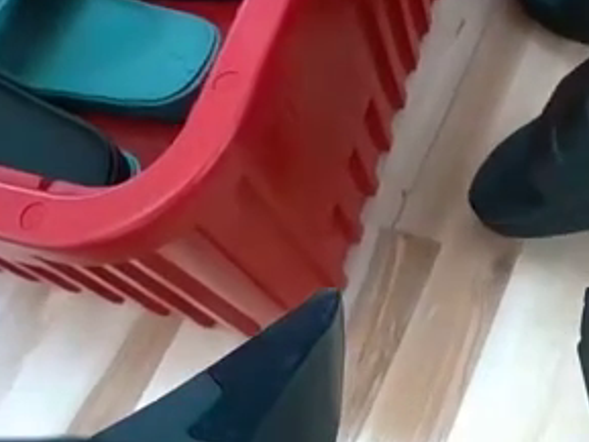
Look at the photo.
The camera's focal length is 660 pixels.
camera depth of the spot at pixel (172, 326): 41.9 cm
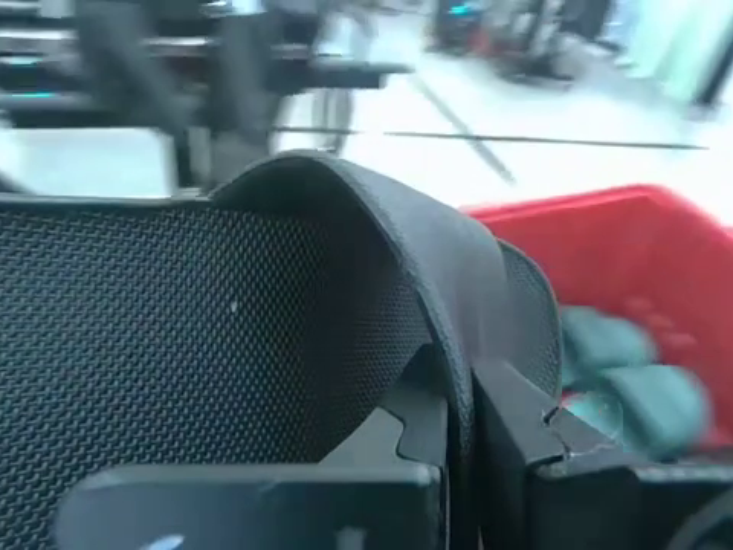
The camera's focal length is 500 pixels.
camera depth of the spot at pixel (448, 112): 364.4 cm
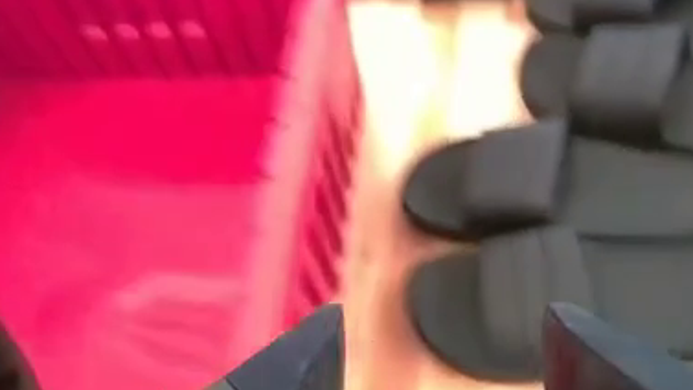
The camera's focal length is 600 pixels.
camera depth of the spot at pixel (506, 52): 56.8 cm
